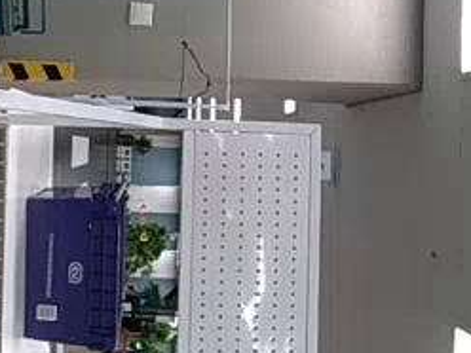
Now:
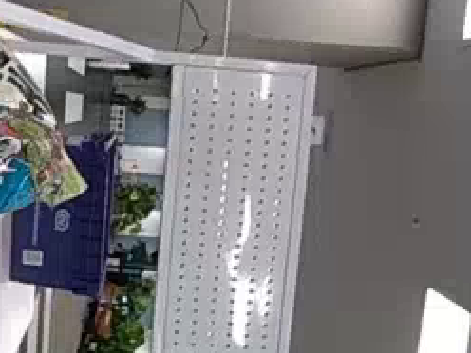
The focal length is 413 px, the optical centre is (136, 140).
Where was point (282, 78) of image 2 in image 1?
[288, 138]
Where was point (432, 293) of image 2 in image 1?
[460, 333]
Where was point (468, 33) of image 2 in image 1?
[465, 66]
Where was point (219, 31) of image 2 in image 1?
[221, 76]
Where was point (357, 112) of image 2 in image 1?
[364, 147]
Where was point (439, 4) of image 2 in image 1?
[434, 40]
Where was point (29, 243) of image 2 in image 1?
[43, 298]
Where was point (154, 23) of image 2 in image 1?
[158, 71]
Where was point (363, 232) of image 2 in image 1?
[382, 269]
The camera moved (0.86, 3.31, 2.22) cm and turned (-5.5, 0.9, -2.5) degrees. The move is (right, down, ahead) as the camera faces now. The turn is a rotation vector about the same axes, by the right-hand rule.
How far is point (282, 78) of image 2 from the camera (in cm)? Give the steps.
In image 1: (288, 138)
Lens distortion: small
Corrected for the turn = (288, 138) rotated by (5.5, -0.9, 2.5) degrees = (282, 105)
Shift in y = 105 - 78 = 27 px
Pixels from centre = 105 - 140 = -35 px
Depth = (focal length * move down - pixels from centre * move ahead) / shift = (413 * 3.31 - (-35) * 2.22) / 27 = (1367.03 - (-77.7)) / 27 = 1444.73 / 27 = 53.5 cm
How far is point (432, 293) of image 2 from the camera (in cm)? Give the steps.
In image 1: (460, 333)
Lens distortion: small
Corrected for the turn = (460, 333) rotated by (5.5, -0.9, 2.5) degrees = (430, 298)
Shift in y = 298 - 293 = 5 px, too small to triangulate
Depth by eye: about 197.5 cm
